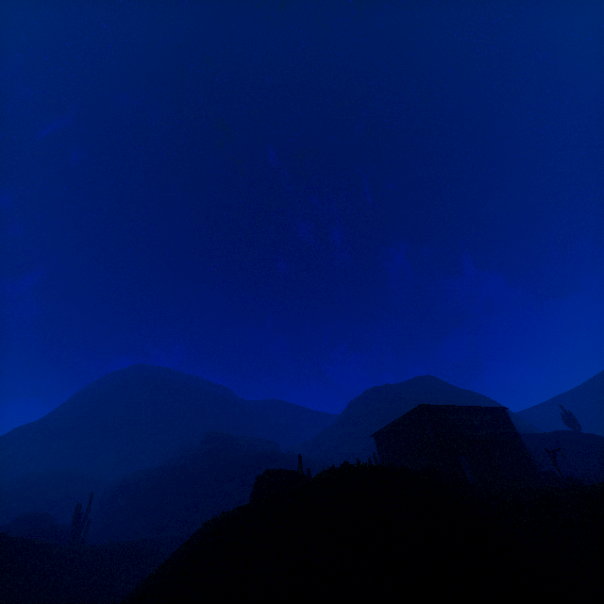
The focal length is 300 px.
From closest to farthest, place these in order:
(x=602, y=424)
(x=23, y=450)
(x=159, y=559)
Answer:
(x=159, y=559), (x=23, y=450), (x=602, y=424)

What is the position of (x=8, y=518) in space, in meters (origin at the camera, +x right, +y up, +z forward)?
(-45.00, -33.26, 46.38)

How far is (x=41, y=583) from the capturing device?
21531 millimetres

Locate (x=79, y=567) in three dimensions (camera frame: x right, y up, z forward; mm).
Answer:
(-18329, -21910, 24906)

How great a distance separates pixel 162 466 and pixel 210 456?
815cm

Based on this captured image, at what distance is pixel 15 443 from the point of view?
7181 cm

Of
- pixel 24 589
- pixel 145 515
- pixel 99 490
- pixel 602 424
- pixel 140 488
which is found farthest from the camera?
pixel 602 424

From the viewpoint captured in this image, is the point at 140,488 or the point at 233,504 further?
the point at 140,488

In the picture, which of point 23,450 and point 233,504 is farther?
point 23,450

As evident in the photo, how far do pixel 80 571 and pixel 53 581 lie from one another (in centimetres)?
267

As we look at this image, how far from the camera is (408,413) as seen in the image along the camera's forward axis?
27.1 m

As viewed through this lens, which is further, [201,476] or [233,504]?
[201,476]

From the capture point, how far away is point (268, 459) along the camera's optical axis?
5012 cm

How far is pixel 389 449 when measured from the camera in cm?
2886

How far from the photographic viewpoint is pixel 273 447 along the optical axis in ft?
216

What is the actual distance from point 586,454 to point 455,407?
24.8 m

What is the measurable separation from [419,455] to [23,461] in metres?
86.5

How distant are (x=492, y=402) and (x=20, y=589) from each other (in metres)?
76.2

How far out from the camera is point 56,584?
72.5ft

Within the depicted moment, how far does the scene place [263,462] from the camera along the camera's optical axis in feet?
161

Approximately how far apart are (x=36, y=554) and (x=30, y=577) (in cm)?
280

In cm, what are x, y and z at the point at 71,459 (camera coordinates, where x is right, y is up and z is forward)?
(-5411, -3684, 7081)

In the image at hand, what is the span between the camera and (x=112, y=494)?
162 feet
